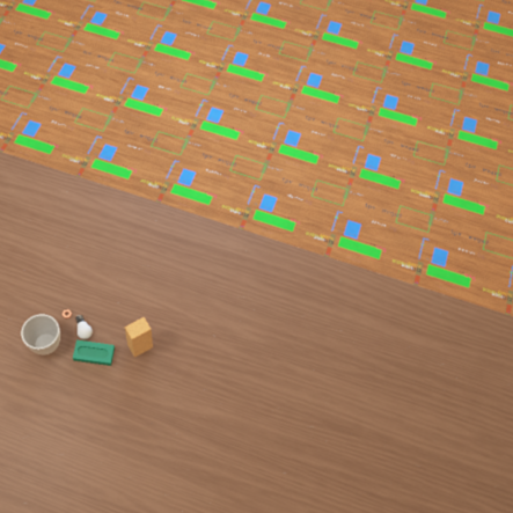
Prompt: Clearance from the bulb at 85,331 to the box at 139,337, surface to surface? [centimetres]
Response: 6.2

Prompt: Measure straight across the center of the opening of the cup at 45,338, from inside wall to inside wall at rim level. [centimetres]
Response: 5.5

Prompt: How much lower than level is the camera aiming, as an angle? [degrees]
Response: 61

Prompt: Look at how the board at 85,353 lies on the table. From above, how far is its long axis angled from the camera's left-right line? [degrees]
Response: 5

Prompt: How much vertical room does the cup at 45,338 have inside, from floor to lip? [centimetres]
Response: 5.2

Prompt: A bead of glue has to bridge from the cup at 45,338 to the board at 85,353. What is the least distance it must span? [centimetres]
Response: 2.6

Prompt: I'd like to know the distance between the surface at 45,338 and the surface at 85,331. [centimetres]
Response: 7.0

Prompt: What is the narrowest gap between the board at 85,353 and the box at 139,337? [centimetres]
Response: 2.1

